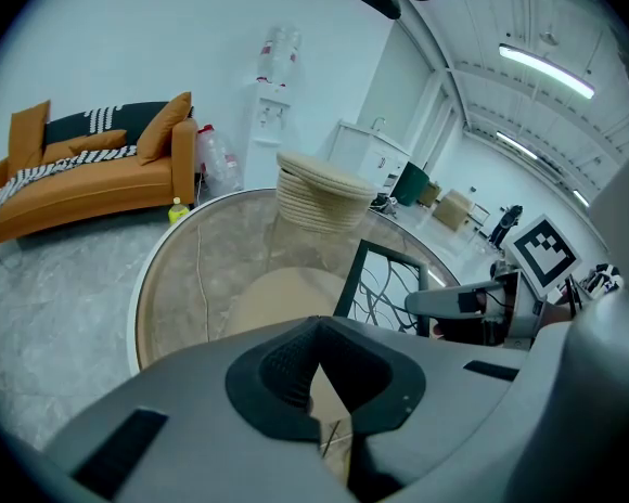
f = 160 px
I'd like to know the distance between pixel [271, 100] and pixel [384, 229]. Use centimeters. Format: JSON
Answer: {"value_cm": 113.9}
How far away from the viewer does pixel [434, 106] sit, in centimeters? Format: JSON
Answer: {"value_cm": 220.5}
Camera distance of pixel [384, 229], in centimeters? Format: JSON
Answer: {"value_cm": 49.5}
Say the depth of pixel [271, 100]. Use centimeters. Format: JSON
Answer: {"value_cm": 83.6}
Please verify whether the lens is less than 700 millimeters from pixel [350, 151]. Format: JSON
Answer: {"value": false}
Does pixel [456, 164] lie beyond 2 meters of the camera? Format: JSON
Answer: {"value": true}
